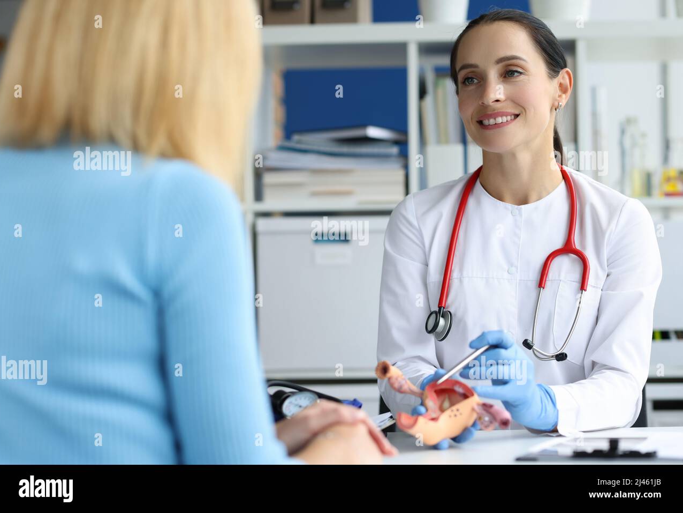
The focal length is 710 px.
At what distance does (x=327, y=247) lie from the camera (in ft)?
6.91

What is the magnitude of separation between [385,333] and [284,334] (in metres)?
0.71

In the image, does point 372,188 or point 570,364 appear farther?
point 372,188

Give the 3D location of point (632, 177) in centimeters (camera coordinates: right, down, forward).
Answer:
(90, -24, 217)

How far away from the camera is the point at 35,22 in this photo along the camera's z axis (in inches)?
25.3

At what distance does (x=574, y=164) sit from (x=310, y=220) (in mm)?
795

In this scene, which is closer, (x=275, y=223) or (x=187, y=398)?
(x=187, y=398)

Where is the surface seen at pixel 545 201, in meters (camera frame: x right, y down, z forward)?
(0.44, -0.12, 1.51)

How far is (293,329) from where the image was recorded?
210 centimetres

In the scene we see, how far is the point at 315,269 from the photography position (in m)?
2.11

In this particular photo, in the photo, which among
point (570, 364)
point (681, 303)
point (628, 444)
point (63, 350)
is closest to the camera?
point (63, 350)

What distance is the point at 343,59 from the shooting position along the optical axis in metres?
2.27

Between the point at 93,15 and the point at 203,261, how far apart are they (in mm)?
252

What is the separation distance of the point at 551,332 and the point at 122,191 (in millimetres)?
1033

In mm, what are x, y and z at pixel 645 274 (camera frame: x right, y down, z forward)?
(586, 34, 1362)

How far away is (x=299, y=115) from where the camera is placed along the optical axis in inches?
106

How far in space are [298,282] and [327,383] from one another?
315mm

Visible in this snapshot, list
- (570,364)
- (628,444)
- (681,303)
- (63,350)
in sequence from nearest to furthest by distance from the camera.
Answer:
1. (63,350)
2. (628,444)
3. (570,364)
4. (681,303)

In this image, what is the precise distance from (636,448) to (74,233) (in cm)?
76

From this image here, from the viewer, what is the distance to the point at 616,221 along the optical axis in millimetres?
1424

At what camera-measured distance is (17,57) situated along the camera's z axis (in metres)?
0.64

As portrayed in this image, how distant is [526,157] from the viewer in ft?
4.99

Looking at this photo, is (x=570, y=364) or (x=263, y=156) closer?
(x=570, y=364)
